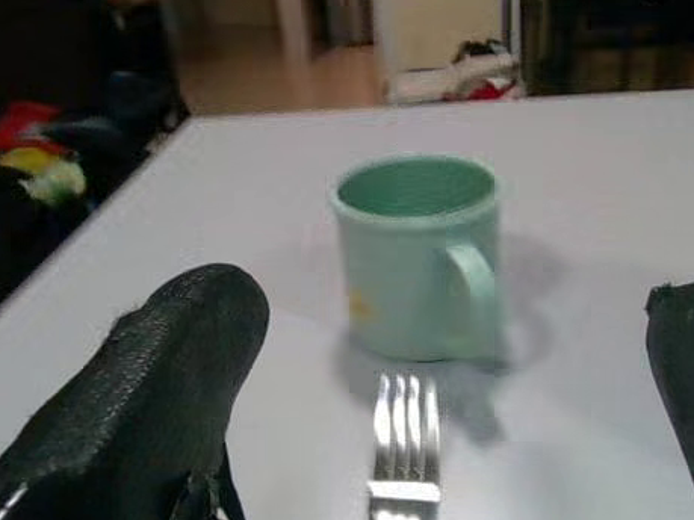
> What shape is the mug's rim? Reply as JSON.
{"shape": "round"}
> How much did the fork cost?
I can't tell the fork's price from the photo.
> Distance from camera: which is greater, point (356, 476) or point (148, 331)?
point (356, 476)
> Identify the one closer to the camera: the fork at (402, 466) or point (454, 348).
fork at (402, 466)
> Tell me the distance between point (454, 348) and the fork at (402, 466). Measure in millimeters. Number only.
59
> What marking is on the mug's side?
a small yellow-orange patch
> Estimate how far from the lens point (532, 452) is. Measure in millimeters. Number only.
234
